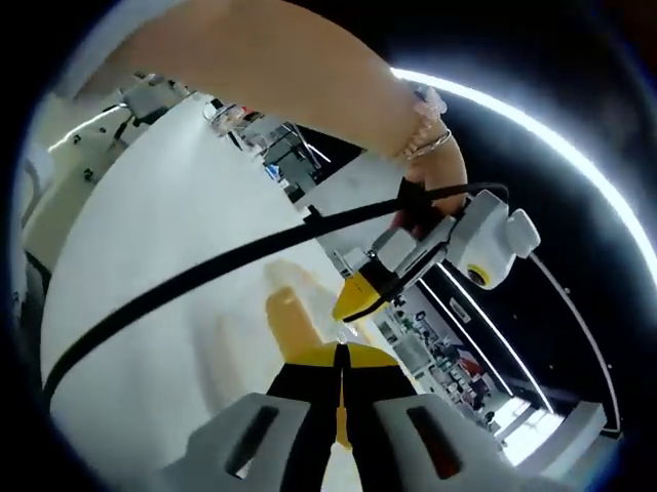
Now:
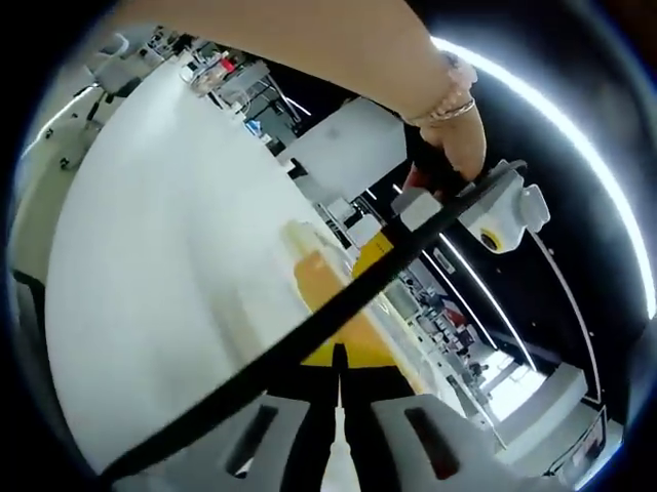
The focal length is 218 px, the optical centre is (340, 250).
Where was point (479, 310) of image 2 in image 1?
[495, 358]
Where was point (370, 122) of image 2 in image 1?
[387, 171]
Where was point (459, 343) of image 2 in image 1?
[473, 393]
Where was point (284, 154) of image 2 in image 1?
[303, 201]
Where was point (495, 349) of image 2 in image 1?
[511, 395]
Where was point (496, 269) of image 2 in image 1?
[512, 315]
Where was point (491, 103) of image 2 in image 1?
[502, 144]
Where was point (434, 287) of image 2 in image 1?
[450, 337]
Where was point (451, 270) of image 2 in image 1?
[467, 319]
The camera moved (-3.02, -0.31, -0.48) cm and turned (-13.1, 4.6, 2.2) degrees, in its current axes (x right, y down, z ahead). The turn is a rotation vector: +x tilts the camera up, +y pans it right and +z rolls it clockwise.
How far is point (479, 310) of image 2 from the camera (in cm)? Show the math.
Match in image 1: (495, 358)
Lens distortion: too large to triangulate
Estimated depth ≈ 426.6 cm
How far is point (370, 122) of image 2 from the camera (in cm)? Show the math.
Match in image 1: (387, 171)
Lens distortion: too large to triangulate
Estimated depth ≈ 310.8 cm
